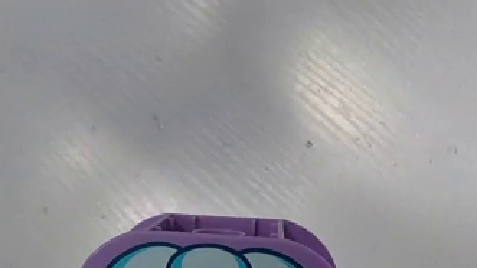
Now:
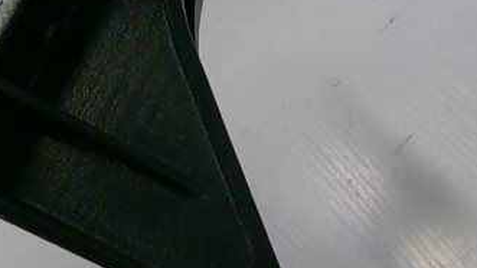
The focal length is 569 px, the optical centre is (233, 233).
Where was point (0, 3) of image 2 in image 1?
out of view
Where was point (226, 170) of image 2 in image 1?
moved
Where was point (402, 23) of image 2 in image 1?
out of view
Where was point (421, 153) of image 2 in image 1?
out of view
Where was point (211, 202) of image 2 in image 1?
moved
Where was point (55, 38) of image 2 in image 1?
out of view
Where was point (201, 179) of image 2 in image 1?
moved
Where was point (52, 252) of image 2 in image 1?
out of view
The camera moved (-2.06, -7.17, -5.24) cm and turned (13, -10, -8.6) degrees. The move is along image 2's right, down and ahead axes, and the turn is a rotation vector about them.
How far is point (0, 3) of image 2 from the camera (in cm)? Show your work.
In image 1: out of view, so can't triangulate
Depth by eye ~ 10.7 cm
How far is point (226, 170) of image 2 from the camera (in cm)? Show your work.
In image 1: it moved, so can't triangulate
Depth by eye ~ 11.9 cm
